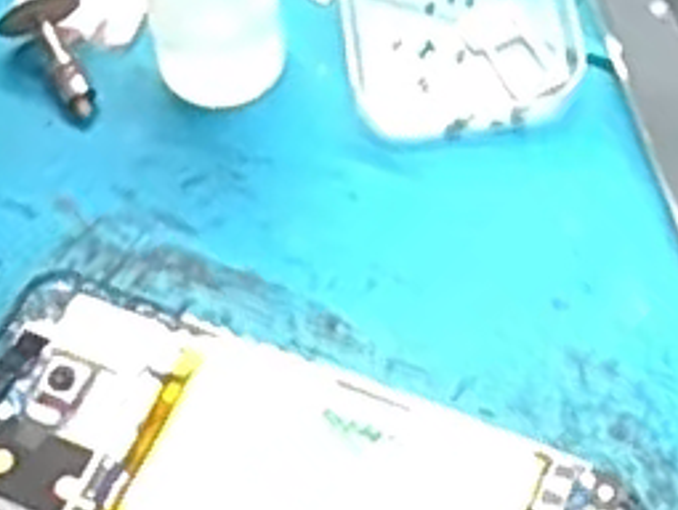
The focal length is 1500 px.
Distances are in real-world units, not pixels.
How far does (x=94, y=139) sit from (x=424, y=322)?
0.105 m

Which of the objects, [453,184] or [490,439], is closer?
[490,439]

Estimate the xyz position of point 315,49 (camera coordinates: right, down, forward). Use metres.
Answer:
(-0.007, -0.057, 0.421)

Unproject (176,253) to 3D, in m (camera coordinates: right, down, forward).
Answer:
(-0.042, 0.000, 0.392)

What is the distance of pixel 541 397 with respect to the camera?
366 mm

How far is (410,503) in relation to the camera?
1.134ft

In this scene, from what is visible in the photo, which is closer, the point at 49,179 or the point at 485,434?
the point at 485,434

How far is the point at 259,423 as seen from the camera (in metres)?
0.357

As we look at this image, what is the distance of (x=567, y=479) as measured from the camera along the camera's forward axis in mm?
350

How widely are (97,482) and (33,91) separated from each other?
12.2 centimetres

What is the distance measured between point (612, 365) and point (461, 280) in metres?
0.044

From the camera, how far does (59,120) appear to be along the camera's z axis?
41.3 centimetres

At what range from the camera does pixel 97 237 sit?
395 mm

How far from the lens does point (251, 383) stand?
36.5 cm

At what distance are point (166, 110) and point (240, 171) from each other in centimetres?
3.0

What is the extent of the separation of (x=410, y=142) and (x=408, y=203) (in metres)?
0.019

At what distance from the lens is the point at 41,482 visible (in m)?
0.353

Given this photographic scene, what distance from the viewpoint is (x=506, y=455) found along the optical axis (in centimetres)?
35.2

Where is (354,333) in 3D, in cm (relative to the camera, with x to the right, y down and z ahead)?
(0.4, 2.0, 37.8)

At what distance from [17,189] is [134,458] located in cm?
8.8

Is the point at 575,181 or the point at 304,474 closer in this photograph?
the point at 304,474
